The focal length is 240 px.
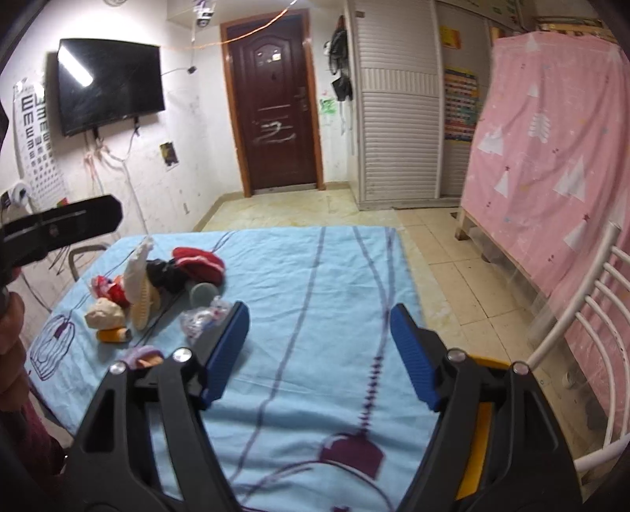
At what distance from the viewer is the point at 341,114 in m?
2.136

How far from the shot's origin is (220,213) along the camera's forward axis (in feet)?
7.713

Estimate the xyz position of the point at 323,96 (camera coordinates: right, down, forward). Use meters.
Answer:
(0.045, -1.495, 2.057)

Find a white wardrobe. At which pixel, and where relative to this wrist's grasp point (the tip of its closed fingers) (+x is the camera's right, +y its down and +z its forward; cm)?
[398, 102], offset (61.4, -117.1, 144.5)

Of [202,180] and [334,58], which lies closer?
[334,58]

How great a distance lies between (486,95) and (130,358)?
2.627 m

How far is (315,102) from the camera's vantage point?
2.092 m

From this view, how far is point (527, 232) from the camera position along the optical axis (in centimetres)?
88.5

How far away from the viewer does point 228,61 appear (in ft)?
5.797

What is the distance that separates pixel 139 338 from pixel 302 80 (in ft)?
8.335

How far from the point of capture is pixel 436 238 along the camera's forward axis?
165.1 cm

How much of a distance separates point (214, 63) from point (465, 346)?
9.960ft

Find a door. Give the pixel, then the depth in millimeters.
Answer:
[272, 106], 2156 millimeters

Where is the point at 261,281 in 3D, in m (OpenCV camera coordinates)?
(-0.069, 0.039, 0.283)

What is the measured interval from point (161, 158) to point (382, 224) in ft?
5.880

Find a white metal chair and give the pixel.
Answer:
(569, 318)

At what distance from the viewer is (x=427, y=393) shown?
66 millimetres

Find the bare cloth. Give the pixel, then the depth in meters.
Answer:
(315,276), 0.283 meters

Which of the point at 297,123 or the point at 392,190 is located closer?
the point at 392,190

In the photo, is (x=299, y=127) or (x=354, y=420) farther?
(x=299, y=127)

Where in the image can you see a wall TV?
(106, 83)

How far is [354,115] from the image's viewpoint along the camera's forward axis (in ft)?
5.529
